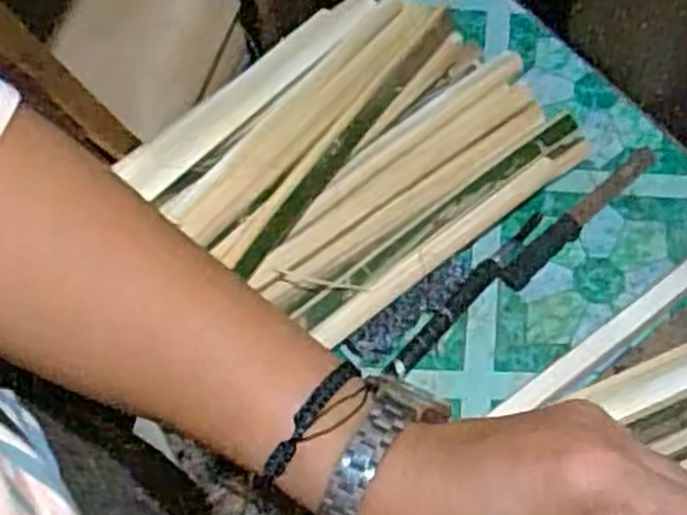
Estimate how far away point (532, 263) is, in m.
0.667
